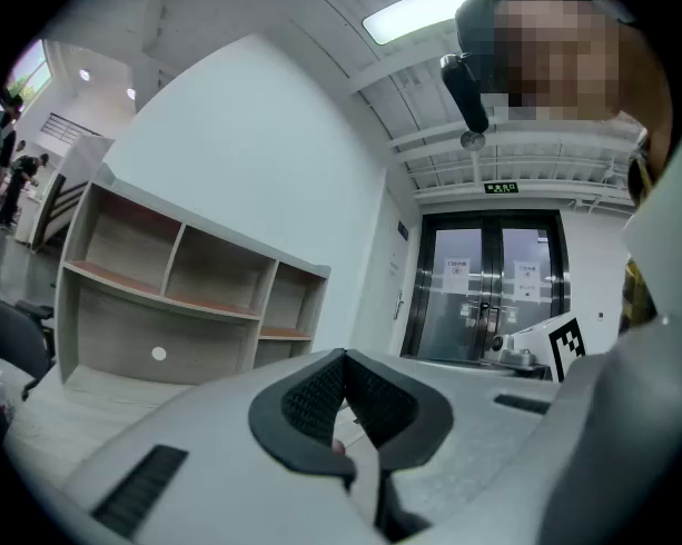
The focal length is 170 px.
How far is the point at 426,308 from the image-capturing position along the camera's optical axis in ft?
6.717

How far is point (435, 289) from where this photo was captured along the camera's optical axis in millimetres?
2047

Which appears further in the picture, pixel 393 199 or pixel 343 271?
pixel 393 199

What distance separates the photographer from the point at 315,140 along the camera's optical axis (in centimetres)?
79.0

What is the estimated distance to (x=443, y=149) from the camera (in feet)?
4.291

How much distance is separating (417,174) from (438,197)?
47.2 centimetres

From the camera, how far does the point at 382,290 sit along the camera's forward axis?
148.8cm

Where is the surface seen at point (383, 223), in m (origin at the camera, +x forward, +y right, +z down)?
(1.419, 0.373, -0.439)

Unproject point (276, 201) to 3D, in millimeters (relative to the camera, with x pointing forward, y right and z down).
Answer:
(679, -285, -310)

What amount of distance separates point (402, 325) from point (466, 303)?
869mm

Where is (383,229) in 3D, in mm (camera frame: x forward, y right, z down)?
(1429, 374, -381)

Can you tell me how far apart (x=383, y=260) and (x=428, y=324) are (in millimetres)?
1212

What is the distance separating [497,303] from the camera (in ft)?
5.037

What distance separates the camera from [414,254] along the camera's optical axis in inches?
82.69

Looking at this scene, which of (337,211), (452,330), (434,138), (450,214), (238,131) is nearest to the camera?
(238,131)

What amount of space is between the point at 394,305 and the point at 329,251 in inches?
43.64

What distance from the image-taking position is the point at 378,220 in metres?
1.306

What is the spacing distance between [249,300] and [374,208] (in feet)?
3.605

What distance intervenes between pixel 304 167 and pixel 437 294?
2.100m

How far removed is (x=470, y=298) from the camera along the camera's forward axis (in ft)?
5.783

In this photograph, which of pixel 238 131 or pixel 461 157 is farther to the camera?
pixel 461 157

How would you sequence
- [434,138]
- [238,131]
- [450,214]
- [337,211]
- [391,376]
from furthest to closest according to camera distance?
[450,214] > [434,138] > [337,211] > [238,131] > [391,376]

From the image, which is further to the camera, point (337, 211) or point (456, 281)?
point (456, 281)
